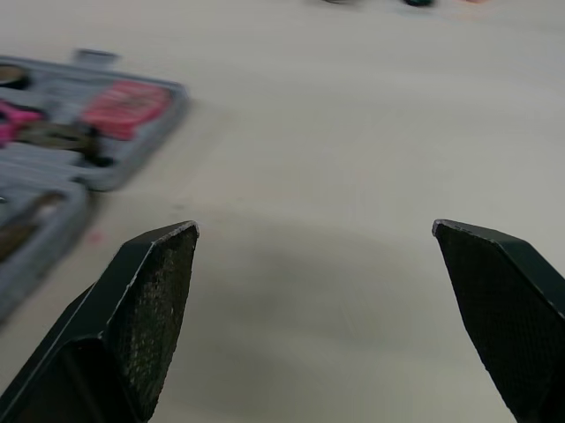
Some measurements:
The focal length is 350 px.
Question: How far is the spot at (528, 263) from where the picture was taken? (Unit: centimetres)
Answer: about 6.7 cm

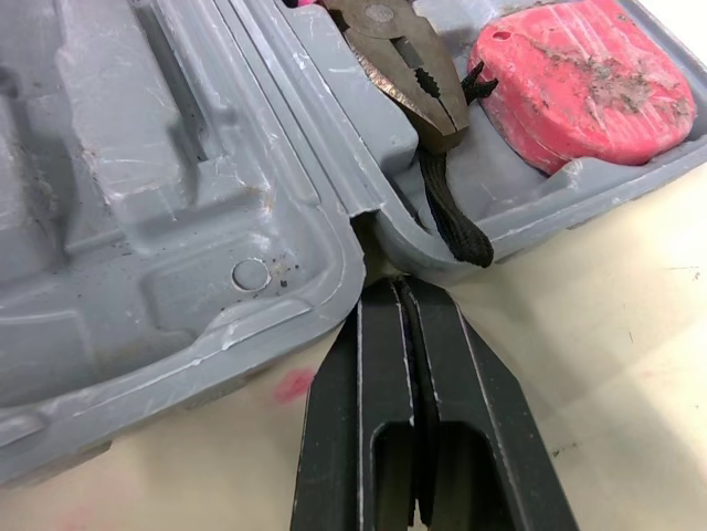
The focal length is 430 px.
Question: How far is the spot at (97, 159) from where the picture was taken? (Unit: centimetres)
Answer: about 8.4 cm

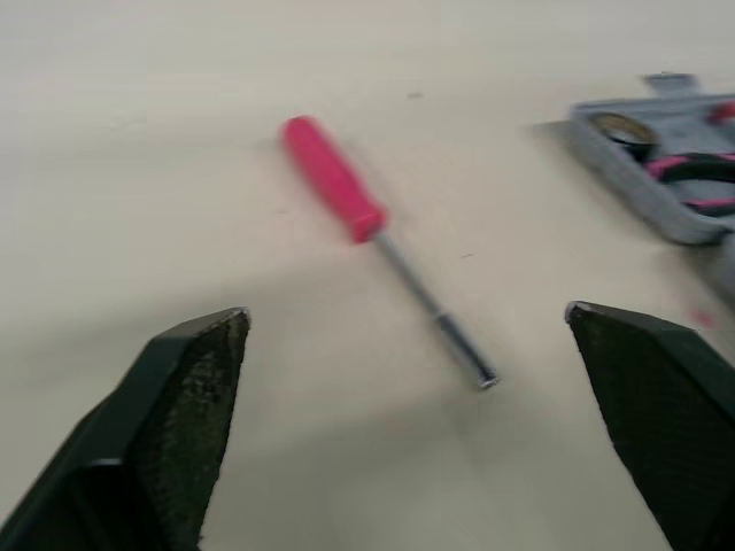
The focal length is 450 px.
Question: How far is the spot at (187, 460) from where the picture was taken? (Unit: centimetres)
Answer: about 6.8 cm

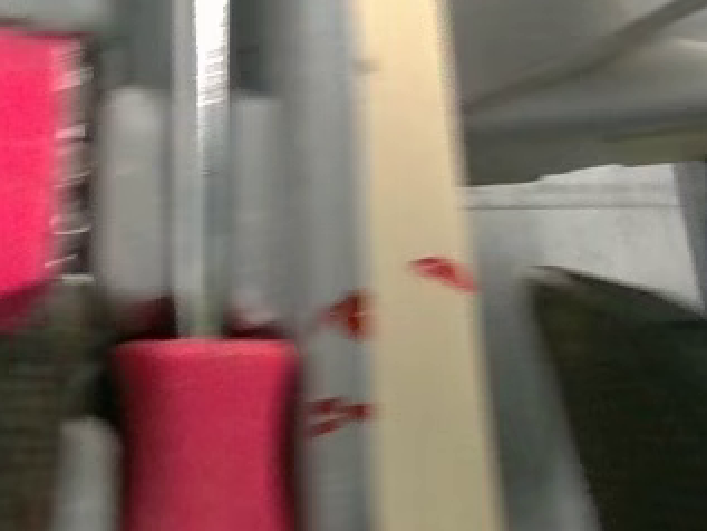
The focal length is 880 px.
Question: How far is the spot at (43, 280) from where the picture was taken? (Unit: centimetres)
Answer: about 9.8 cm

